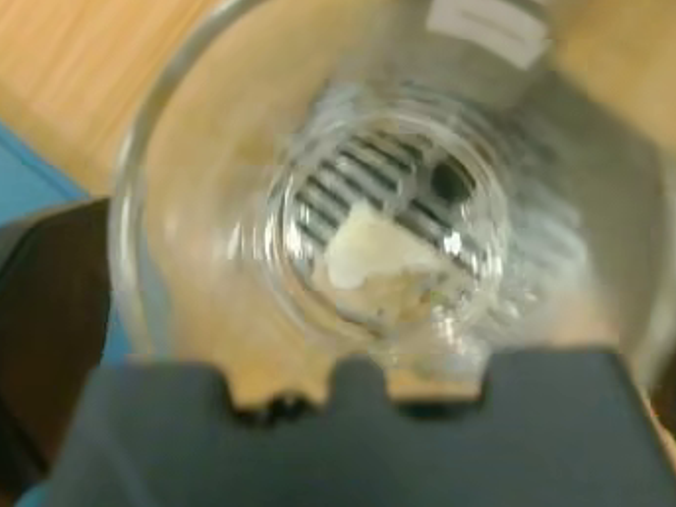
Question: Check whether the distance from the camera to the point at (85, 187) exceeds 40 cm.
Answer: no

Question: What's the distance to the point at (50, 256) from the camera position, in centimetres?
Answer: 9.2 cm

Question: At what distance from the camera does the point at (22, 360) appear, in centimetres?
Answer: 8.3 cm

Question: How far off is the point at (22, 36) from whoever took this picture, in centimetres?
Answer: 17.9 cm

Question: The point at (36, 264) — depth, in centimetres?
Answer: 8.9 cm

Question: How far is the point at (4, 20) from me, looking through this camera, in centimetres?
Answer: 17.9 cm

